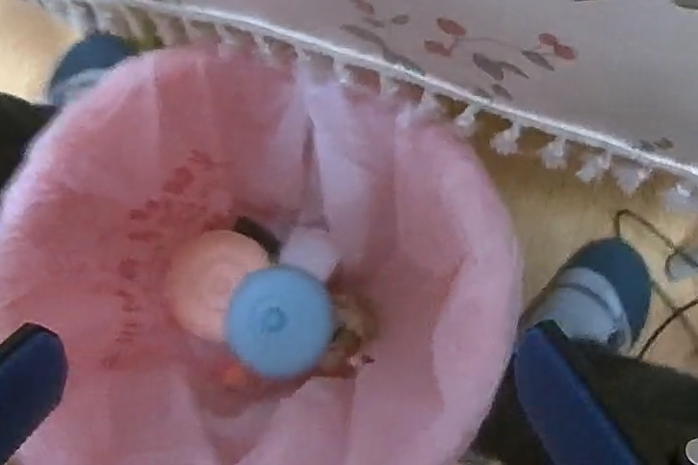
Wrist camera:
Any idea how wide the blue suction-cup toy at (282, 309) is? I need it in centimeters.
~9.1 centimeters.
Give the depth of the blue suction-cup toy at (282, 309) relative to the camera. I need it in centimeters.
~48.2 centimeters.
